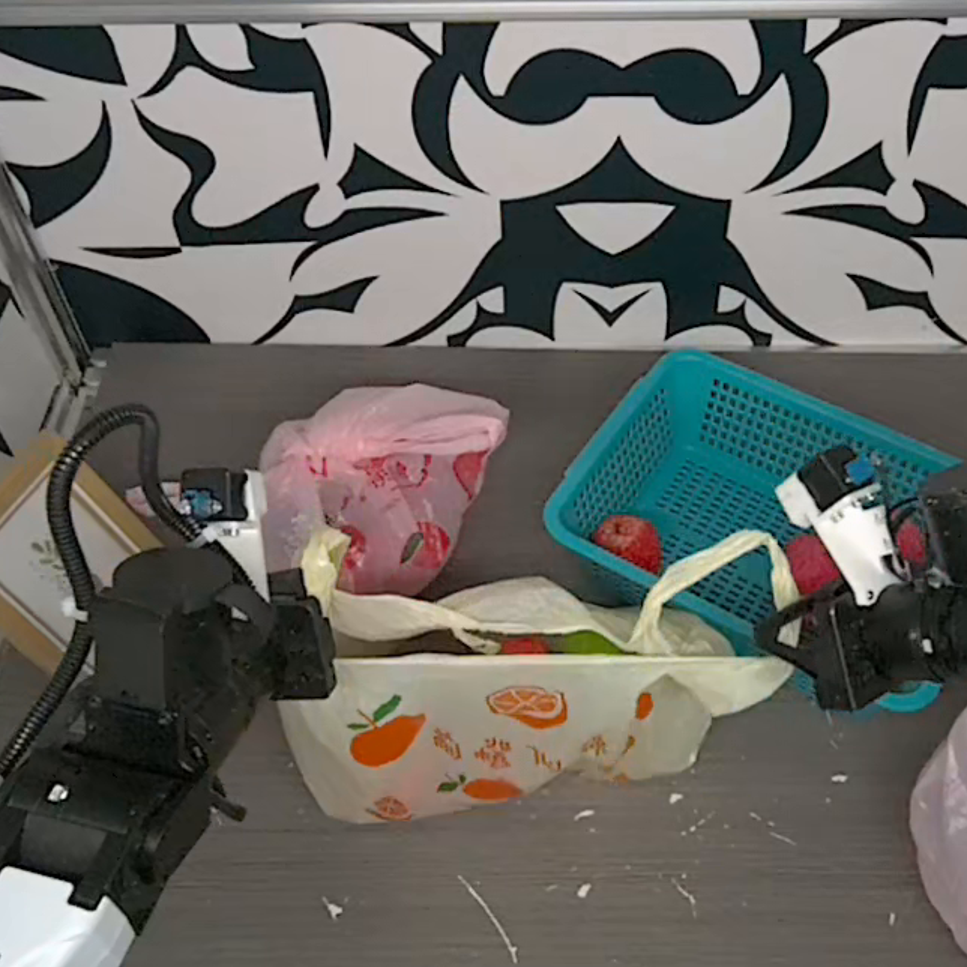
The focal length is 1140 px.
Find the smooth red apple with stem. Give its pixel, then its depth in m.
(620, 535), 1.009 m
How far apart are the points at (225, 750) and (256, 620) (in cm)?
8.7
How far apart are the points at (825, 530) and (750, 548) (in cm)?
5.2
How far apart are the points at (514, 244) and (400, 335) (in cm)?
17.7
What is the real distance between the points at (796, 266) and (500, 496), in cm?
41.0
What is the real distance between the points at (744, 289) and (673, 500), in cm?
26.5
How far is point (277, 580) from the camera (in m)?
0.665
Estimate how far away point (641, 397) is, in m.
1.058
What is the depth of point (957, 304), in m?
1.234
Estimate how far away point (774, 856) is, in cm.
90.1
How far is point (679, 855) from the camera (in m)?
0.890
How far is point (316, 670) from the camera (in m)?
0.670
